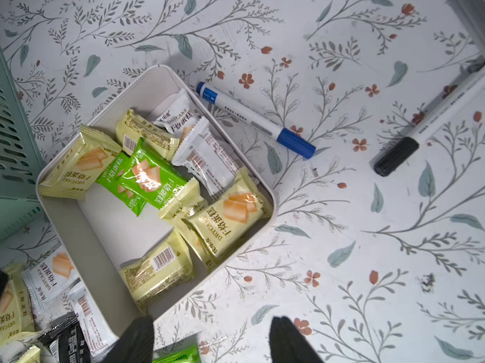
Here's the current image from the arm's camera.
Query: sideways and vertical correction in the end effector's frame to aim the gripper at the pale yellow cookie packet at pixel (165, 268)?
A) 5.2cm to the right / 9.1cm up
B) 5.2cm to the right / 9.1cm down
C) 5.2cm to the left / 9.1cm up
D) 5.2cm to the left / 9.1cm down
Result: D)
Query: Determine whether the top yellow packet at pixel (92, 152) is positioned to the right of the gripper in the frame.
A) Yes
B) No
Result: B)
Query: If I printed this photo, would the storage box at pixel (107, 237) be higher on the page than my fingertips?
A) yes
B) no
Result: A)
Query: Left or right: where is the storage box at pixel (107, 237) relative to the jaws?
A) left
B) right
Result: A)
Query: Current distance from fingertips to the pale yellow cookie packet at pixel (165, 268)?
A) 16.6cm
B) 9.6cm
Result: A)
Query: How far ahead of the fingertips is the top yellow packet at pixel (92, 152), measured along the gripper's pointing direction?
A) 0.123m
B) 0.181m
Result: B)
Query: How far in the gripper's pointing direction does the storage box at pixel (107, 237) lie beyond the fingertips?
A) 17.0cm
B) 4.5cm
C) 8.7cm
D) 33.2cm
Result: A)
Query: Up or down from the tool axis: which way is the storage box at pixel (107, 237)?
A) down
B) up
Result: A)
